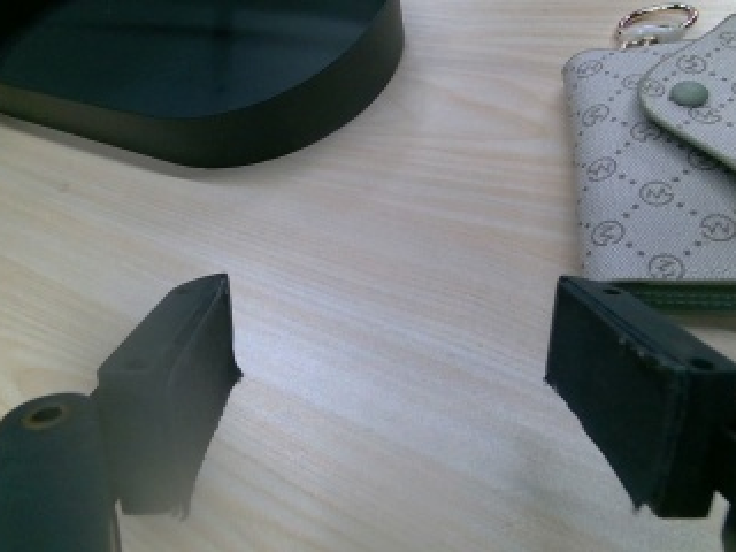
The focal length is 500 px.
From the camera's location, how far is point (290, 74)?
0.245 metres

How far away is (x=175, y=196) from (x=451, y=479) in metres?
0.162

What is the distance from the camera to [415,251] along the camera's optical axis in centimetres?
17.8

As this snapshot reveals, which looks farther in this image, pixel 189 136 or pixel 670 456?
pixel 189 136

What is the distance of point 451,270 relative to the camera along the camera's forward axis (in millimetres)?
171

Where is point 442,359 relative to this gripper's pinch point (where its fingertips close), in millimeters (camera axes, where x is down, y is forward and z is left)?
(19, 43, -19)

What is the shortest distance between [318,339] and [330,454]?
0.038m

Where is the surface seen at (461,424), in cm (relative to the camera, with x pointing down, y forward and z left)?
(4.2, 14.4, -2.6)

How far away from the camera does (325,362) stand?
0.531 feet

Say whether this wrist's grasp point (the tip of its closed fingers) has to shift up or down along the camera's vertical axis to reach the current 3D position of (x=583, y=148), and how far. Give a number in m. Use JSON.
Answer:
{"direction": "up", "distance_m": 0.049}

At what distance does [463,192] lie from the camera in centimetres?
18.9

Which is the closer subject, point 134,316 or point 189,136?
point 134,316

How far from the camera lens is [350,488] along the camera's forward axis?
0.140 metres

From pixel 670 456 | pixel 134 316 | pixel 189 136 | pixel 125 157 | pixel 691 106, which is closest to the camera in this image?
pixel 670 456

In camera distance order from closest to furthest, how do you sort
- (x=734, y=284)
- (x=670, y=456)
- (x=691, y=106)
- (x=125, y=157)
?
(x=670, y=456) < (x=734, y=284) < (x=691, y=106) < (x=125, y=157)

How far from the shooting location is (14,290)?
20.5cm

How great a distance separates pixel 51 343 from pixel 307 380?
0.106 meters

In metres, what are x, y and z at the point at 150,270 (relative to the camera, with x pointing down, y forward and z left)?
(-0.002, 0.197, 0.087)

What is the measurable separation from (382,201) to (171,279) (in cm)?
8.8

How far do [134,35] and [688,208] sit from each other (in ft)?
1.013

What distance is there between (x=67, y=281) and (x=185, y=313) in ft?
0.501

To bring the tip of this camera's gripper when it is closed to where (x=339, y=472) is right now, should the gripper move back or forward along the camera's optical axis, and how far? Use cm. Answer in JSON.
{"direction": "forward", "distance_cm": 3.0}

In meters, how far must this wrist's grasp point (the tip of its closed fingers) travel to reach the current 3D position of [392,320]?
0.054

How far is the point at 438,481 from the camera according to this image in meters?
0.137

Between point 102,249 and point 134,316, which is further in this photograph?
point 102,249

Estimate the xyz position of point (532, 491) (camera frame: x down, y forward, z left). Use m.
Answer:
(0.056, 0.132, -0.043)

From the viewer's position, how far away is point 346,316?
0.170 meters
